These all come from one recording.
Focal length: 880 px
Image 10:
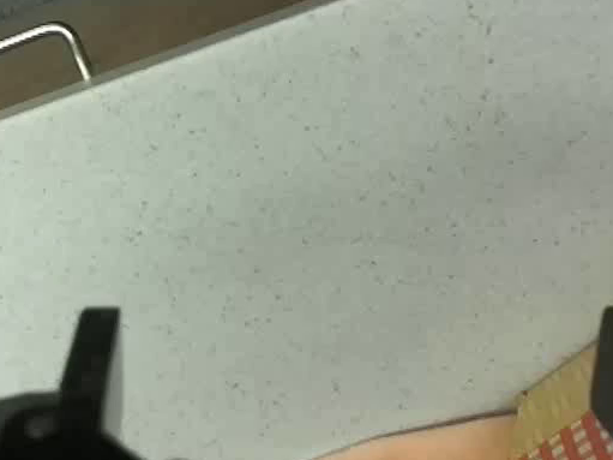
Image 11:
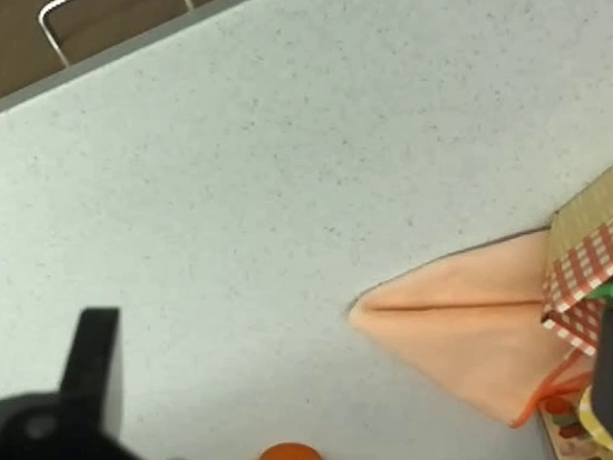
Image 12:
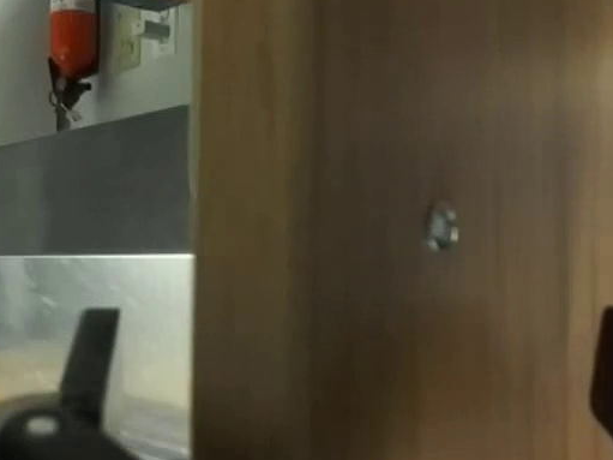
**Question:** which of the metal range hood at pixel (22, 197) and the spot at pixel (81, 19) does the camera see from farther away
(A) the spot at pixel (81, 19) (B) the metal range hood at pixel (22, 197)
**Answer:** A

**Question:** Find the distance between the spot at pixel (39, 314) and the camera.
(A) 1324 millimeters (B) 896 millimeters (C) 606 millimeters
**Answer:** C

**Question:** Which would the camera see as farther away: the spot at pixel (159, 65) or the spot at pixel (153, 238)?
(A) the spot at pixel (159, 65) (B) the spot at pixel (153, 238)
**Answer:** A

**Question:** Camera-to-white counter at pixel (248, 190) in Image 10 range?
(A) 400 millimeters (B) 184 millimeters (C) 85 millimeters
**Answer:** A

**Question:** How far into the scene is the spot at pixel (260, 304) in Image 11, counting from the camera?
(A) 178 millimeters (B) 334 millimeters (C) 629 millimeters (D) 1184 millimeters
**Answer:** C

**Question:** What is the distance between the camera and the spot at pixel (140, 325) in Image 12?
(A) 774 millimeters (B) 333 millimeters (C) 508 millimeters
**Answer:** C

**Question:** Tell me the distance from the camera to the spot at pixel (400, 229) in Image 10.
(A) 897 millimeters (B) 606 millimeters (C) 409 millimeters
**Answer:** C

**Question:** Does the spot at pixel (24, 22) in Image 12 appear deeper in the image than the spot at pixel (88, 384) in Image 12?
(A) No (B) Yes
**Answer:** B

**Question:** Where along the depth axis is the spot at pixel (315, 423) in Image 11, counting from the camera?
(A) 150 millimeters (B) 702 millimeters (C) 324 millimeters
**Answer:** B

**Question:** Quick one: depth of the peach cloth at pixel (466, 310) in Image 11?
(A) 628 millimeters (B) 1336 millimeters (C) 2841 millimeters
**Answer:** A

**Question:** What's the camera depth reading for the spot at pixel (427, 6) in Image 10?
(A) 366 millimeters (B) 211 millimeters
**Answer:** A

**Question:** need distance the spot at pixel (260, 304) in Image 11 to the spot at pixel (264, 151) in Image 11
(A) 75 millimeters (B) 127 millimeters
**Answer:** B

